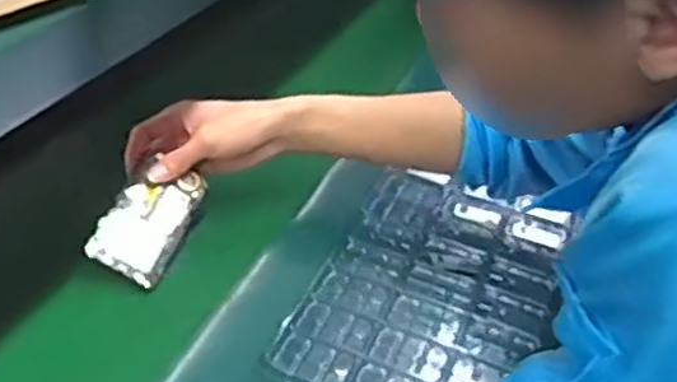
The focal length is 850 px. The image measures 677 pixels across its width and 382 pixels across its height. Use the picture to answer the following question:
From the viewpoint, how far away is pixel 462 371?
0.69 meters

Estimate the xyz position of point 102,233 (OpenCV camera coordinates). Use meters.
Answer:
(-0.201, 0.036, 0.712)

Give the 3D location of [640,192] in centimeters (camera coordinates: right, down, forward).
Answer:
(12.0, 0.1, 35.2)

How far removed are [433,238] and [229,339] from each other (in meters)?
0.26

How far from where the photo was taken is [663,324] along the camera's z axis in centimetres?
35.4

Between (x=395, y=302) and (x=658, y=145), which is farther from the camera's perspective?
(x=395, y=302)

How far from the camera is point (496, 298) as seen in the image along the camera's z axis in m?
0.77

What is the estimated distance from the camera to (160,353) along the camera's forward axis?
0.70m

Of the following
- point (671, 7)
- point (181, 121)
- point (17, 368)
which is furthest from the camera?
point (181, 121)

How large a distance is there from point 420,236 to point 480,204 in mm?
83

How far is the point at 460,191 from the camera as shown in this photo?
35.19 inches

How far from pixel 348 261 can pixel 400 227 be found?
0.09 m

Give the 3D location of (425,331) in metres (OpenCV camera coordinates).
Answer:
(0.072, 0.117, 0.719)

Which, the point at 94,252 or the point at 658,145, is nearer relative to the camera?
the point at 658,145

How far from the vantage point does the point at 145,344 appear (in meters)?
0.70

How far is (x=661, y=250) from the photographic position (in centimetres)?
34.7

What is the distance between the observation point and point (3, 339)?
25.16 inches

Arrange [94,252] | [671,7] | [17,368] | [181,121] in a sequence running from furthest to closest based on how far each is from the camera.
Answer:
[181,121] → [94,252] → [17,368] → [671,7]

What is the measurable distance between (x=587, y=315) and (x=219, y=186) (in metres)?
0.57

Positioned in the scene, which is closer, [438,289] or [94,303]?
[94,303]

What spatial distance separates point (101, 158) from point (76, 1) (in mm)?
474

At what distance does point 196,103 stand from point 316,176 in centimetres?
17.4

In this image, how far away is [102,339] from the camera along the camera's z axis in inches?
26.52
